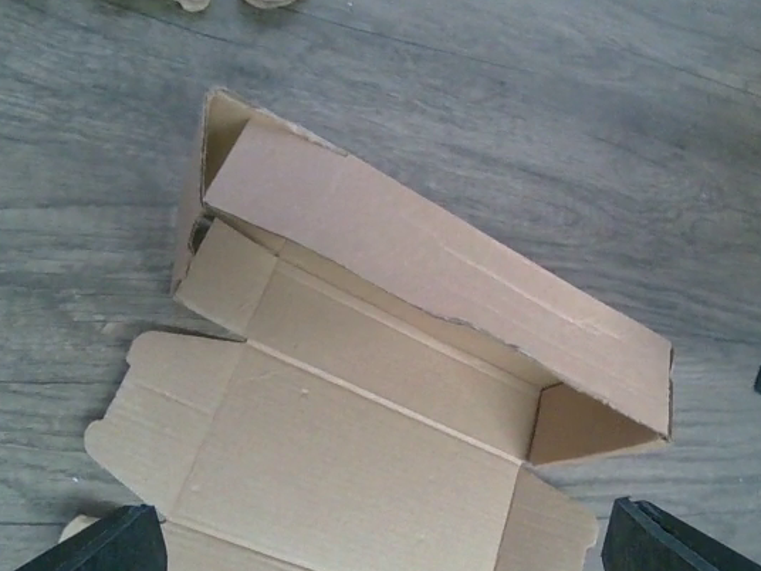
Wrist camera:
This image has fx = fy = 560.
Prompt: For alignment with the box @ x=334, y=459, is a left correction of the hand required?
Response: yes

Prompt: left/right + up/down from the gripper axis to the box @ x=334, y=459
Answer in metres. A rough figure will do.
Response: 0.02 metres left; 0.11 metres down

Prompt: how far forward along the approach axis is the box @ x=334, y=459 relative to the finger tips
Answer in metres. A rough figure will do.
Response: roughly 0.16 metres

